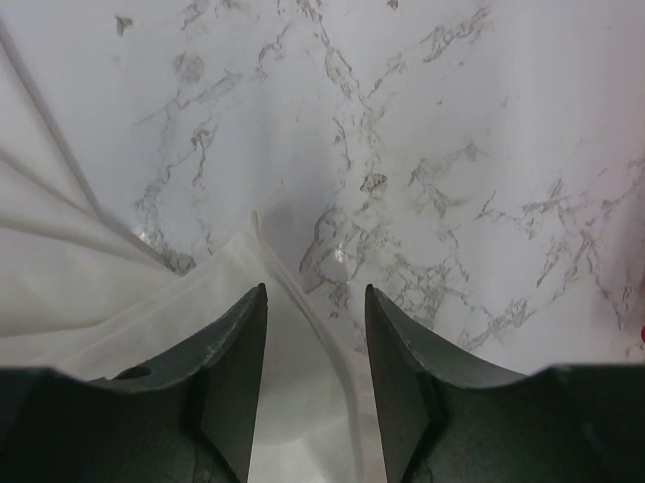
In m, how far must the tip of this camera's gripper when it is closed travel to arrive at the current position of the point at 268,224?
0.046

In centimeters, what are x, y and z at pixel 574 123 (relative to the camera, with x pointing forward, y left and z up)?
(19.2, -12.5, 5.9)

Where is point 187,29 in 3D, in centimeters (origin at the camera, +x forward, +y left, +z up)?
(16.9, 5.7, 9.2)

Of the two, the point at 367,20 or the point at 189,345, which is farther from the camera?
the point at 367,20

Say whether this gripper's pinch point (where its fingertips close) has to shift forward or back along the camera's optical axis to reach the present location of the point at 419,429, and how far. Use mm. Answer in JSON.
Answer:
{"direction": "back", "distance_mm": 77}

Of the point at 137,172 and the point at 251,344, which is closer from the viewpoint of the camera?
the point at 251,344

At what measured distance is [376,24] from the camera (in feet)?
0.584

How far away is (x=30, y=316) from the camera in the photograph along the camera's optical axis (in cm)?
16.8

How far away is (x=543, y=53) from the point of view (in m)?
0.188

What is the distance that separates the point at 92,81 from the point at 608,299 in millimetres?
266

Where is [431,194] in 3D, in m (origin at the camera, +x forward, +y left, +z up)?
(0.186, -0.053, 0.023)

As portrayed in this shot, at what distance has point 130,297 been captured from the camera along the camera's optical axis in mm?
171

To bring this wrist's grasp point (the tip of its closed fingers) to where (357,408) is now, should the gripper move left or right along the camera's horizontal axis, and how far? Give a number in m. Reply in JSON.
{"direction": "right", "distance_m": 0.019}

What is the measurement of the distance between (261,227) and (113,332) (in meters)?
0.075

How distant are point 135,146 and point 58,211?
43 millimetres

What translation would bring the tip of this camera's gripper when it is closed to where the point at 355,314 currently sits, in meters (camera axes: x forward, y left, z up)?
(0.037, -0.018, -0.013)

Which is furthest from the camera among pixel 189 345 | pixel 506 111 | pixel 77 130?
pixel 506 111

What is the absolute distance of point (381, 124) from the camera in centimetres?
18.1

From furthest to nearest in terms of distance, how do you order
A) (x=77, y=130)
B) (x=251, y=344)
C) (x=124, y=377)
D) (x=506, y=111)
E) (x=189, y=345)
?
(x=506, y=111)
(x=77, y=130)
(x=251, y=344)
(x=189, y=345)
(x=124, y=377)

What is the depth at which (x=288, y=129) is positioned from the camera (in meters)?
0.177

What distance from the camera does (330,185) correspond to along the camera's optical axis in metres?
0.180

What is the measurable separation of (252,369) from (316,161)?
0.099m

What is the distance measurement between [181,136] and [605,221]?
0.209 m

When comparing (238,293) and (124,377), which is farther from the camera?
(238,293)

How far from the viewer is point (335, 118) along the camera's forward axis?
0.179 meters

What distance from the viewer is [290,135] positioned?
0.177 m

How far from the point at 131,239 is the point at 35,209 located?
4.1 centimetres
